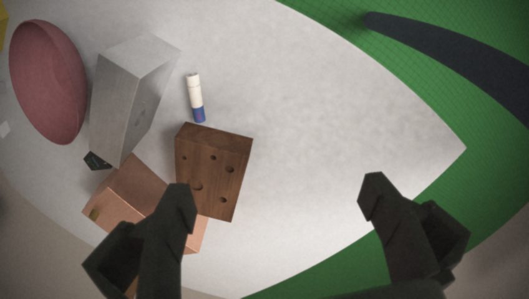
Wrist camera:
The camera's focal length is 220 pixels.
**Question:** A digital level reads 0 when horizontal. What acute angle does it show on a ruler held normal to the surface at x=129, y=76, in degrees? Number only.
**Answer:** 89

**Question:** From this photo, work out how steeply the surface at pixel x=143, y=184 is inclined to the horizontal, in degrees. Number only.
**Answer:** 90

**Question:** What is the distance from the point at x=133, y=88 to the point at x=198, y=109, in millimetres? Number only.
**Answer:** 71

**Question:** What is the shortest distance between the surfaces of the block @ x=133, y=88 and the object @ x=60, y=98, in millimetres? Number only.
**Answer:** 23

